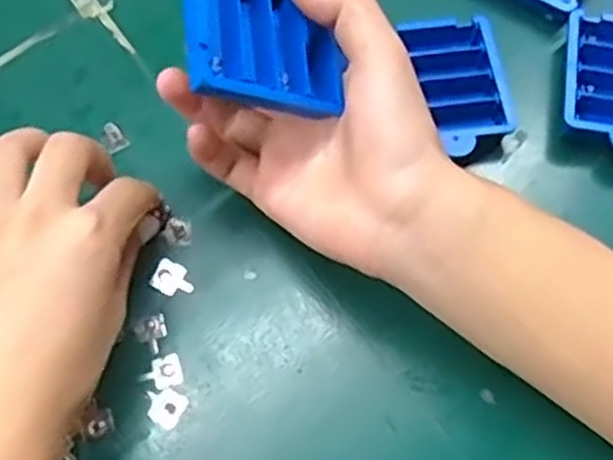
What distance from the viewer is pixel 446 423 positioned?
35.1 centimetres

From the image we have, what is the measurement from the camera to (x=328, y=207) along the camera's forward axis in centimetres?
33.5

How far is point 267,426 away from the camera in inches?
13.87

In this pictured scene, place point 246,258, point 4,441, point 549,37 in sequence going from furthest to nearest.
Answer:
point 549,37 → point 246,258 → point 4,441

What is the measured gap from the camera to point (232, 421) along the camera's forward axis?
35.4 centimetres

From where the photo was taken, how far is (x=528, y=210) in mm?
313

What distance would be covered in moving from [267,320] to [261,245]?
0.130 feet

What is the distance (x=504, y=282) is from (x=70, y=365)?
0.570 ft

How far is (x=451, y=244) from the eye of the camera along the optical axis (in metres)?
0.309

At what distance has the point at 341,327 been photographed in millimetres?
370

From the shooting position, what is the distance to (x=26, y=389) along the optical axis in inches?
11.68

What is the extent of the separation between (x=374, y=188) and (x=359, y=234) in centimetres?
2.2

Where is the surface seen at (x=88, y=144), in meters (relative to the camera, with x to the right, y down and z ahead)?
(-0.095, -0.037, 0.349)

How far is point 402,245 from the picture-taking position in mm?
312

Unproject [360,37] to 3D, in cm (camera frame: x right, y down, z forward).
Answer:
(2.2, -7.6, 31.6)

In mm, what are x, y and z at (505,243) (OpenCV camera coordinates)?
(79, 5, 307)

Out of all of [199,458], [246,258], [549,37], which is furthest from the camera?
[549,37]

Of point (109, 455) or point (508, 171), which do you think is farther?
point (508, 171)

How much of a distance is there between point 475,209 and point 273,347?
120mm

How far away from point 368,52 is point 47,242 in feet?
0.480

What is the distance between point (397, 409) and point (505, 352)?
6.2cm

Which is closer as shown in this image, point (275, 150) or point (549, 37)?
point (275, 150)

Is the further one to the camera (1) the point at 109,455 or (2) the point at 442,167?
(1) the point at 109,455
